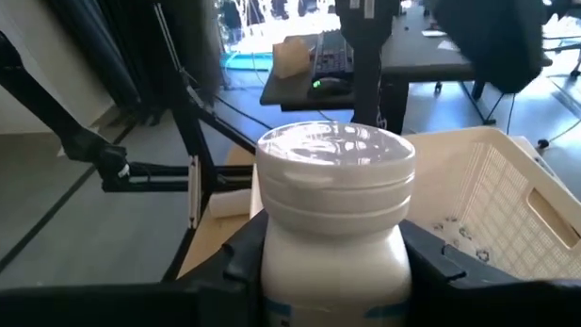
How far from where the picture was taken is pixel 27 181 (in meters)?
2.409

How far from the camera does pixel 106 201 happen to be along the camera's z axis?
211.3 centimetres

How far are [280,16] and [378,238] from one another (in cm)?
361.3

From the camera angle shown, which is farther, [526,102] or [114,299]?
[526,102]

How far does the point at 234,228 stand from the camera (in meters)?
0.639

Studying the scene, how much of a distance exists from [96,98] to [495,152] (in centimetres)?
348.6

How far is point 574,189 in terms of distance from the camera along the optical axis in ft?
5.393

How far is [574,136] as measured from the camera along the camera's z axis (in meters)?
1.998

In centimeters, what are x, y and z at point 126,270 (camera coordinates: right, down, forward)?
(-86.6, 56.9, 163.1)

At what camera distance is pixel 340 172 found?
6.4 centimetres

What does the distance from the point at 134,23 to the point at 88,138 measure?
298 millimetres

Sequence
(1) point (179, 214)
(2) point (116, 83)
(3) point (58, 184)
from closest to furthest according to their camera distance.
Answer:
1. (1) point (179, 214)
2. (3) point (58, 184)
3. (2) point (116, 83)

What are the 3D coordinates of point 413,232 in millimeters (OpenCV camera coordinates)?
(33, 19, 81)

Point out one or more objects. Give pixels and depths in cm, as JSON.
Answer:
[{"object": "white cap", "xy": [335, 174], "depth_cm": 6.4}]

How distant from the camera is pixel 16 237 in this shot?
1945mm

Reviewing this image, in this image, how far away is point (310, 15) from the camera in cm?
326.0

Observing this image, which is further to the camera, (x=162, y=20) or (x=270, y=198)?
(x=162, y=20)

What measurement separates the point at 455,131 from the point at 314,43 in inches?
32.96
